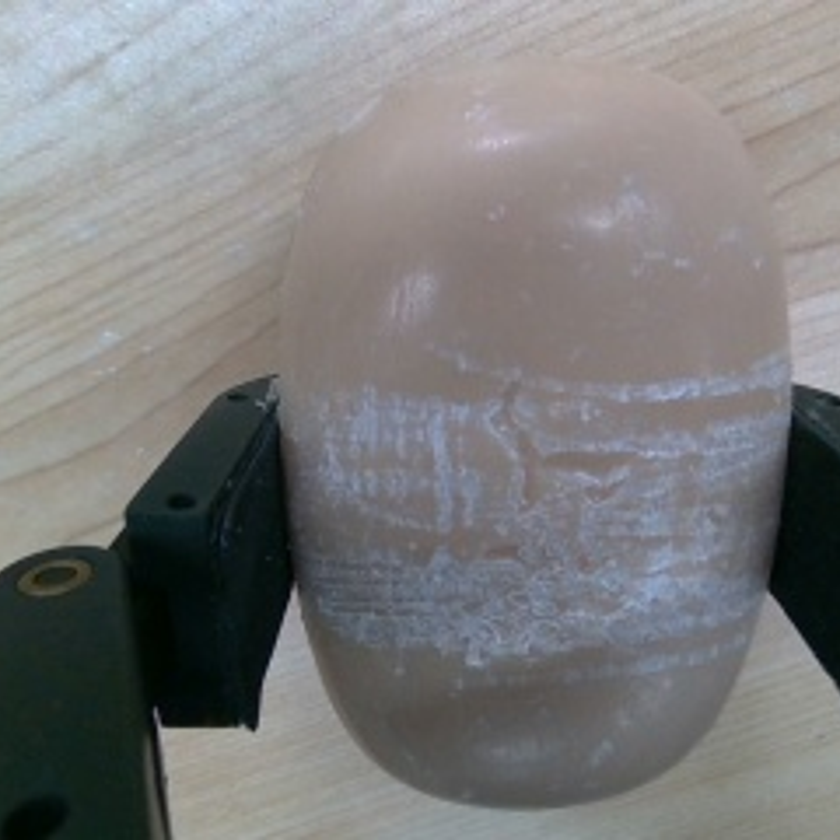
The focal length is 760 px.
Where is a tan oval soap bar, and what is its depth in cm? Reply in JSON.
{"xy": [533, 376], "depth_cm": 6.6}
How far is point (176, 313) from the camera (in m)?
0.114
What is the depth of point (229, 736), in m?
0.141
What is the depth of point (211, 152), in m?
0.106
